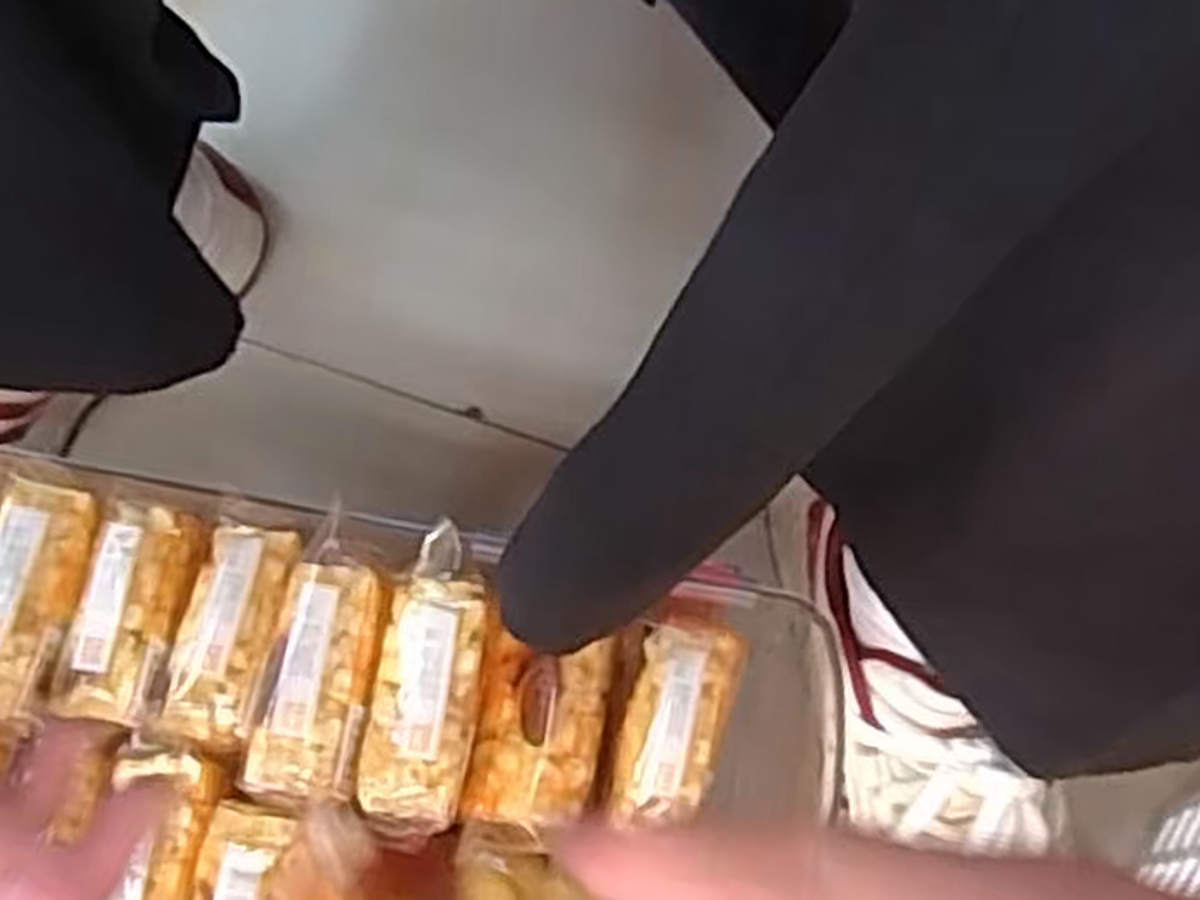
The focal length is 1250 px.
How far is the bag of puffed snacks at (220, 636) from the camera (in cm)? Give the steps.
Edge pixels: (257, 527), (195, 743)
Real span ≈ 7.5 cm
Span in pixels = √((257 − 195)² + (743 − 527)²) = 225 px
Depth = focal length × real span / span in pixels = 1250 × 7.5 / 225 = 41.7 cm
